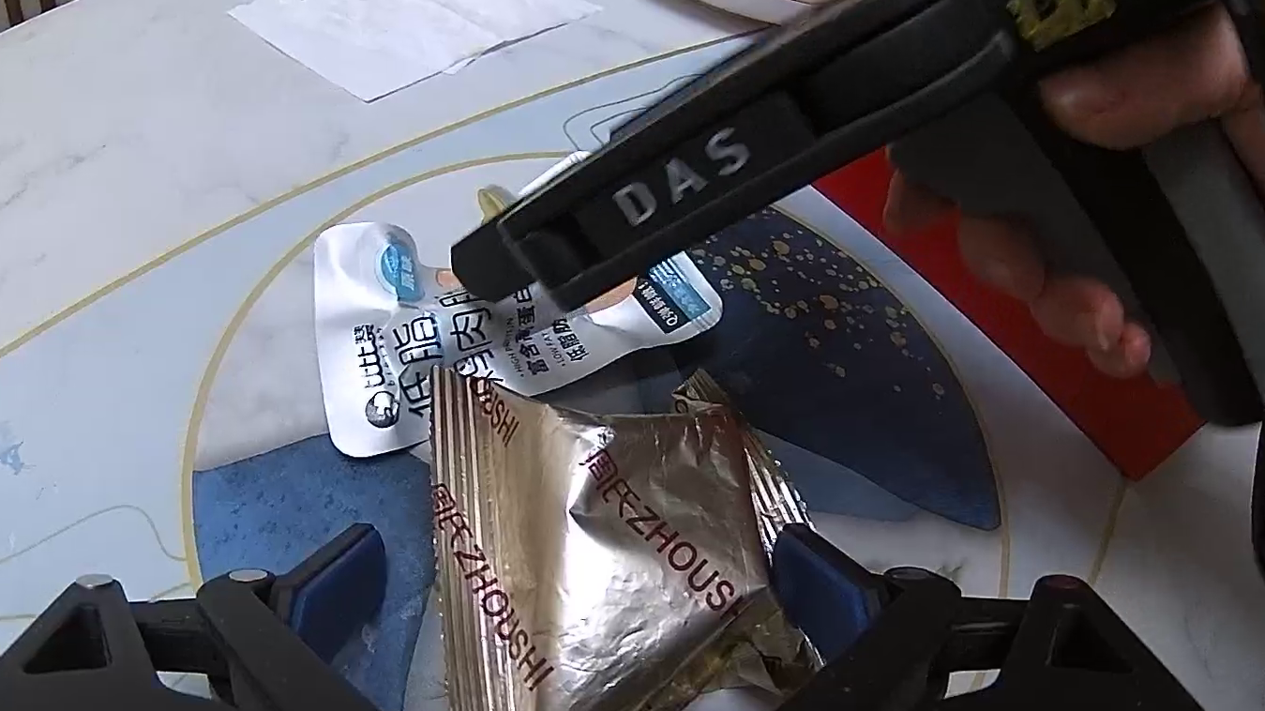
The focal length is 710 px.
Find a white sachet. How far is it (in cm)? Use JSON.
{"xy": [390, 372], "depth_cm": 18.2}
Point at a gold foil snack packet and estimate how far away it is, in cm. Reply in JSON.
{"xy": [615, 541], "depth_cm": 12.0}
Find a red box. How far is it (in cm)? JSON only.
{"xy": [1009, 325], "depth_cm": 23.5}
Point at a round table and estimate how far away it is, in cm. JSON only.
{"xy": [71, 166], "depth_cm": 22.9}
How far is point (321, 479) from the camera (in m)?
0.170
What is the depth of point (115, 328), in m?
0.187
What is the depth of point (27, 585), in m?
0.134
